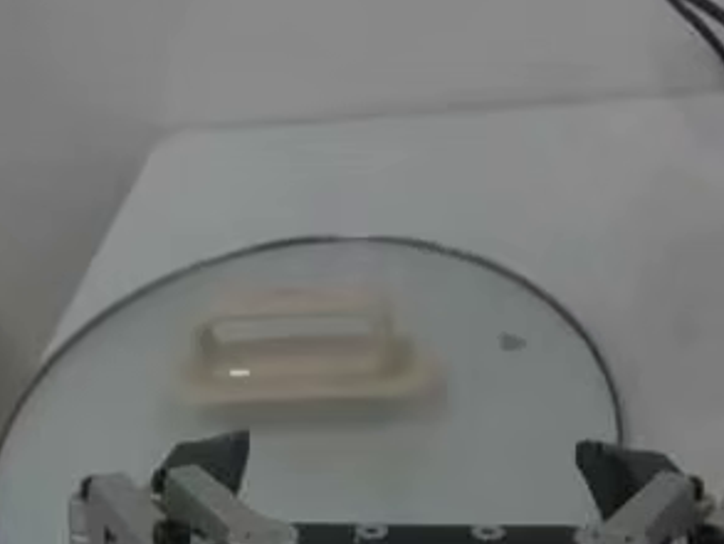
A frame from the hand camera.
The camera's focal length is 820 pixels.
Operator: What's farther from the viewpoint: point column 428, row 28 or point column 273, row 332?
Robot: Point column 428, row 28, I'd say.
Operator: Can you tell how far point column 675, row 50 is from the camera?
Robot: Close to 59.7 centimeters.
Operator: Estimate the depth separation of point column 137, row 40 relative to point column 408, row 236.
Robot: Around 11.3 centimeters, I think.
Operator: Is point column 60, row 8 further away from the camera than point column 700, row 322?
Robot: Yep
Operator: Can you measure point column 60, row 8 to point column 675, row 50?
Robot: My estimate is 45.3 centimeters.
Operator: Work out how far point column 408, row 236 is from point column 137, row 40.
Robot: Approximately 27.0 centimeters.
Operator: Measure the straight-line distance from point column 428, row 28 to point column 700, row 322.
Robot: About 30.2 centimeters, straight-line.
